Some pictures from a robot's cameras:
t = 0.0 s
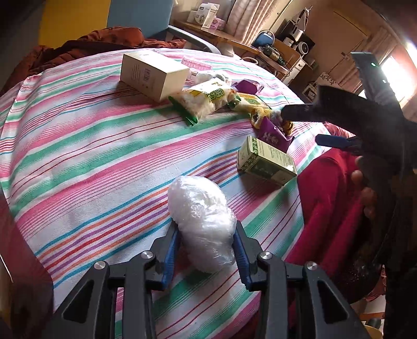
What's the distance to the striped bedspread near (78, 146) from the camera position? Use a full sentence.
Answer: The distance from the camera to the striped bedspread near (78, 146) comes out to 125 mm.
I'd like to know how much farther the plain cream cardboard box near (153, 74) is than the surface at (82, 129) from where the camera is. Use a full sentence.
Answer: Along the optical axis, the plain cream cardboard box near (153, 74) is offset behind the surface at (82, 129) by 34 mm.
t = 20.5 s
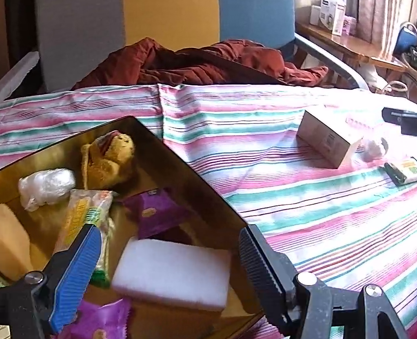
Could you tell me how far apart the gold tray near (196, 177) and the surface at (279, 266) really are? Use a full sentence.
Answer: The actual distance between the gold tray near (196, 177) and the surface at (279, 266) is close to 167 mm.
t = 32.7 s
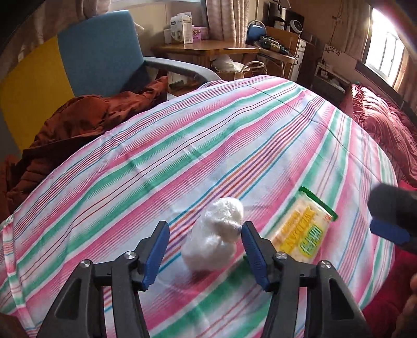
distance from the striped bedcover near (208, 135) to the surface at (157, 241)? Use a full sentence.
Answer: The actual distance between the striped bedcover near (208, 135) and the surface at (157, 241) is close to 177 mm.
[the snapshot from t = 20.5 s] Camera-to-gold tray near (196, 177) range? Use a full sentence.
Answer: Measured from the camera, the gold tray near (196, 177) is 246 mm away.
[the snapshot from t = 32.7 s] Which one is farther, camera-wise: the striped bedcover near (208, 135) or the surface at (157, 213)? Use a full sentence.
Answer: Depth comparison of the striped bedcover near (208, 135) and the surface at (157, 213): the farther is the striped bedcover near (208, 135).
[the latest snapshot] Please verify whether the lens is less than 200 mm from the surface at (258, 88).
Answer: No.
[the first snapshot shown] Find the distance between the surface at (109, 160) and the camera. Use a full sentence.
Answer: Seen from the camera, the surface at (109, 160) lies at a depth of 133 mm.
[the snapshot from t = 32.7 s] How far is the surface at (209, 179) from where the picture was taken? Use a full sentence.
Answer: Along the camera's viewing axis, the surface at (209, 179) is 187 mm out.
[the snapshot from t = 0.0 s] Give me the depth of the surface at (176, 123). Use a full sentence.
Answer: The camera is separated from the surface at (176, 123) by 190 mm.
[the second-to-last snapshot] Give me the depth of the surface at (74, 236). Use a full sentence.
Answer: Looking through the camera, the surface at (74, 236) is about 207 mm away.
